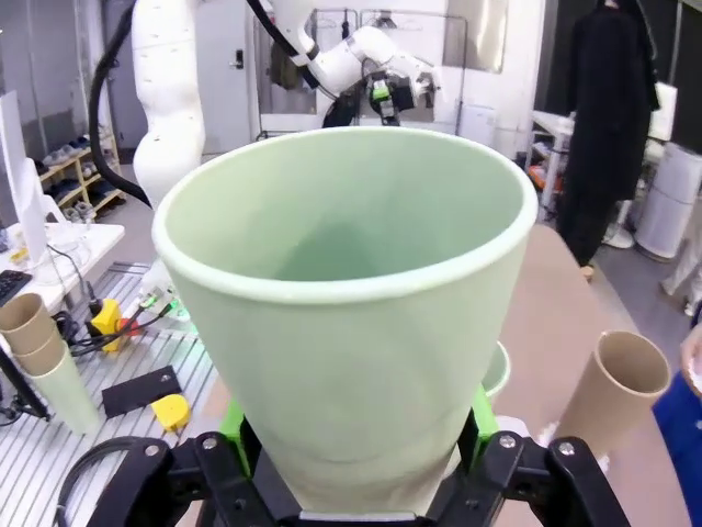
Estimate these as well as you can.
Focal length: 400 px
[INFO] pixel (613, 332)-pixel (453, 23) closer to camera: pixel (613, 332)
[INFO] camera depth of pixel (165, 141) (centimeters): 55.6
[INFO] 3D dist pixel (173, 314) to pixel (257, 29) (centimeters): 356.3
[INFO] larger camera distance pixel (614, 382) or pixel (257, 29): pixel (257, 29)
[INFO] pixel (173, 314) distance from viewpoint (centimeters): 73.7
